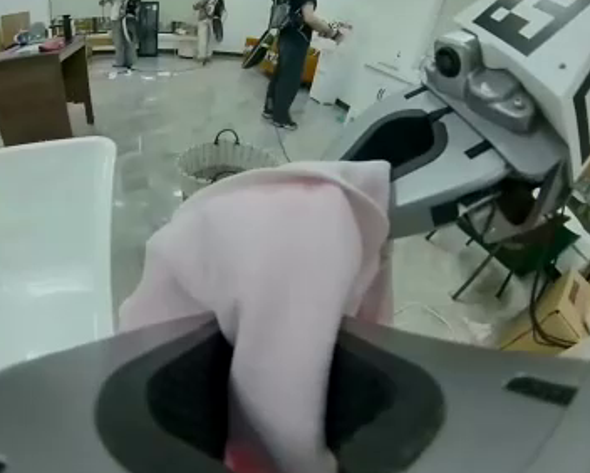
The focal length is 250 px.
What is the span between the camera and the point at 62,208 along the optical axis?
66.5 centimetres

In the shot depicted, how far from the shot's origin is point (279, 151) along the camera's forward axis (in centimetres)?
201.3

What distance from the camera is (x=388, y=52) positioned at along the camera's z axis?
2.487 meters

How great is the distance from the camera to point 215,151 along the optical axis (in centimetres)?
115.0

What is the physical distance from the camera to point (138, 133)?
1723mm

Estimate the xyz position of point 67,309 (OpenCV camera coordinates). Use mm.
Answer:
(-778, 297, 689)

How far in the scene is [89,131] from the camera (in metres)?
1.572

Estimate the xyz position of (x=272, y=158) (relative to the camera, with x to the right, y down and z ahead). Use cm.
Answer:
(-10.1, -36.0, 112.5)

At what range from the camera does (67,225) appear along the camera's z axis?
0.694 m

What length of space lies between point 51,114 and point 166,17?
4892 millimetres

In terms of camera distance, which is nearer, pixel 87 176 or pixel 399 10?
pixel 87 176

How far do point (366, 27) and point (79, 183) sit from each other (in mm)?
3606

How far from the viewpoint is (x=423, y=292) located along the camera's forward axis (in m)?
1.352

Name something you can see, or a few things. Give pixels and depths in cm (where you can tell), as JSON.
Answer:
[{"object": "cloth", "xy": [285, 299]}, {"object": "basket", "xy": [218, 158], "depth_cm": 118.3}]

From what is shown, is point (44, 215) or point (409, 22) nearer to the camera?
point (44, 215)

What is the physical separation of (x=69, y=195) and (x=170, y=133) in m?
1.405

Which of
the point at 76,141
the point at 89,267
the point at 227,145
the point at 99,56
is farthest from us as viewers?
the point at 99,56

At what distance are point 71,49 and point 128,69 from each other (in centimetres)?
262.4
